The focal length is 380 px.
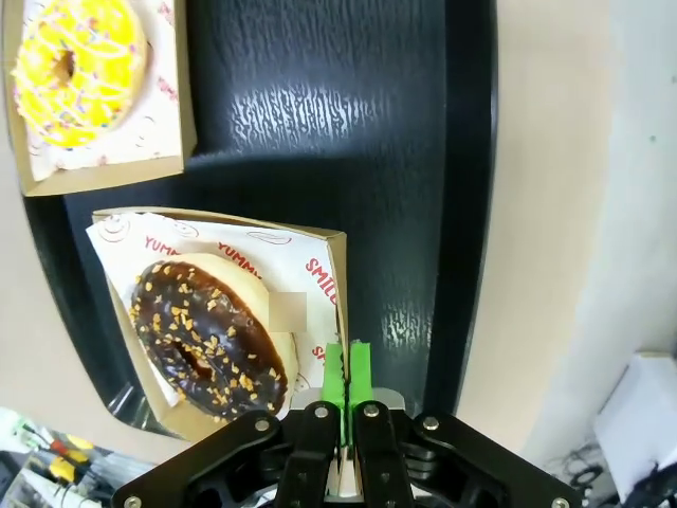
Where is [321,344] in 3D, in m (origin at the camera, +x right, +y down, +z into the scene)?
(-0.008, 0.035, 0.162)

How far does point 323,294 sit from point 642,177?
4.303 ft

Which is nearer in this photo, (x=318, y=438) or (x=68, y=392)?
(x=318, y=438)

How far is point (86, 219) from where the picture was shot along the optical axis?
0.222 metres

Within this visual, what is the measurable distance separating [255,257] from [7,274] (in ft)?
1.001

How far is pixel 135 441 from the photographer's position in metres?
0.351

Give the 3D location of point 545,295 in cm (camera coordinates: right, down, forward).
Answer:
(13.2, 2.1, 22.2)

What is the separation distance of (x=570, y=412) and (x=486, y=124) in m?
1.797

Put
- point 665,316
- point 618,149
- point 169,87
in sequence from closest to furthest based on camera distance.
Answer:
point 169,87
point 618,149
point 665,316

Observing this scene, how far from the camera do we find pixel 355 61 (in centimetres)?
17.1

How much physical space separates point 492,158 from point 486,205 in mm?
23

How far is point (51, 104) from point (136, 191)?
78mm

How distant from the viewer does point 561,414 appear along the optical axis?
57.41 inches

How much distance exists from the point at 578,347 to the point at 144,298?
5.085ft

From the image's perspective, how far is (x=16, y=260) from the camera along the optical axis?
0.257 m

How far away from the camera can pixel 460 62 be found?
0.160m

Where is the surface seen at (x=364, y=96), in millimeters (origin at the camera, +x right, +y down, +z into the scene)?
(12, -83, 179)

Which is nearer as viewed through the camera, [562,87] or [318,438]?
[318,438]

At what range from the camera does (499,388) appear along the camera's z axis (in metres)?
0.260

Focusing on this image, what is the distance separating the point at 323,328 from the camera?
15.8cm

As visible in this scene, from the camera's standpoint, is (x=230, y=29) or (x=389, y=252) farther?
(x=389, y=252)

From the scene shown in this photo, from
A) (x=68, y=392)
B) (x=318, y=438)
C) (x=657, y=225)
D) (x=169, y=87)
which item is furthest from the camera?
(x=657, y=225)

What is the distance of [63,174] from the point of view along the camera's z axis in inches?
7.56
